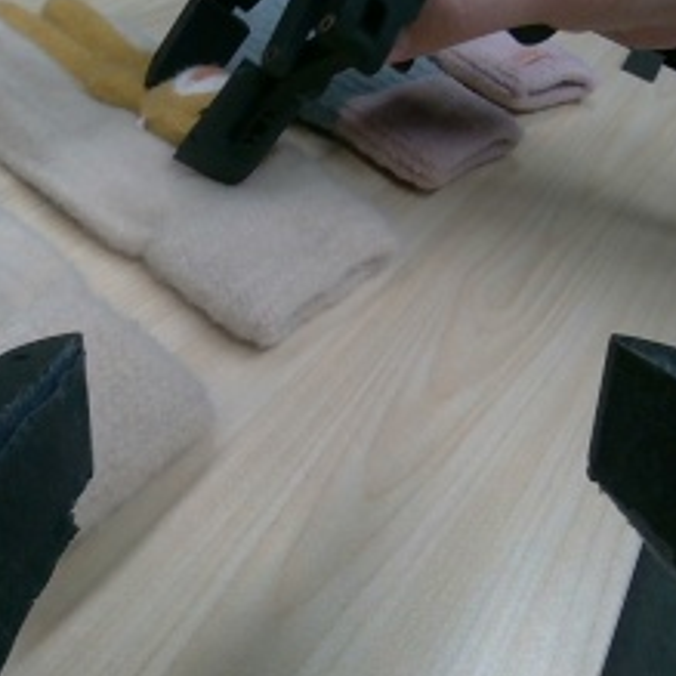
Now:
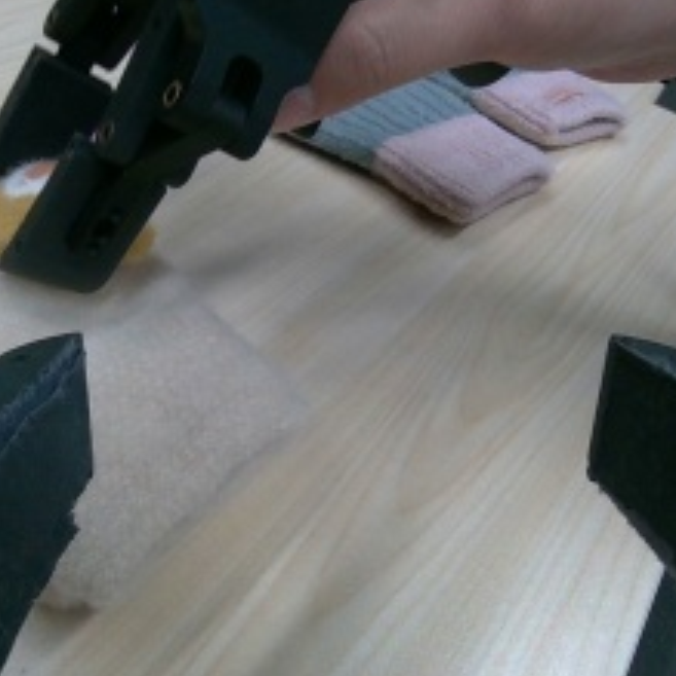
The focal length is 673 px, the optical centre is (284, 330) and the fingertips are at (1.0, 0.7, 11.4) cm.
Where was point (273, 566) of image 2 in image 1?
[233, 559]
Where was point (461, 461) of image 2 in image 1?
[431, 441]
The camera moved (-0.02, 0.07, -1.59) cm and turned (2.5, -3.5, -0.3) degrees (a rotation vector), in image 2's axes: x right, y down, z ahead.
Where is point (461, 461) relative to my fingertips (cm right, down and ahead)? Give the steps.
Same point in image 1: (431, 441)
Lens distortion: small
Corrected for the turn = (431, 441) rotated by (-2.5, 3.5, 0.3) degrees = (475, 474)
Parallax in x = 475 - 461 = 14 px
Pixels from centre = 475 - 284 = 191 px
Depth = (focal length * move right - pixels from centre * move ahead) / parallax = (673 * (-0.02) - 191 * (-1.59)) / 14 = (-13.46 - (-303.69)) / 14 = 290.23 / 14 = 20.7 cm
Right of the camera = (x - centre x) * depth / focal length = (461 - 284) * 20.7 / 673 = 5.4 cm
Down from the camera = (y - centre y) * depth / focal length = (461 - 330) * 20.7 / 673 = 4.0 cm
Offset = (right, down, depth) - fingertips = (5.4, 4.0, 20.7) - (1.0, 0.7, 11.4) = (4.4, 3.3, 9.3) cm
Would closing now pinch that exact spot? no
